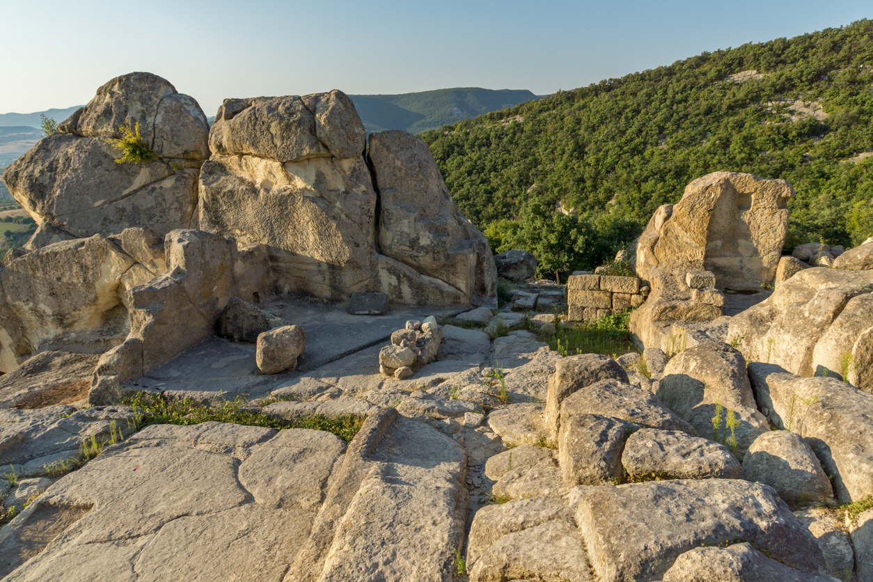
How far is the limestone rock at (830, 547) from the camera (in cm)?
218.2
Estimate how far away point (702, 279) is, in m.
5.957
